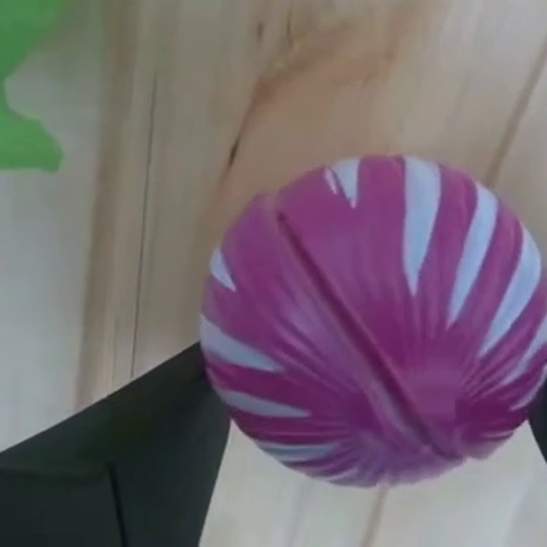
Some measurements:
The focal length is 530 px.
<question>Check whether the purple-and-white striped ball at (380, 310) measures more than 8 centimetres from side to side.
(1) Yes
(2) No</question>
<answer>2</answer>
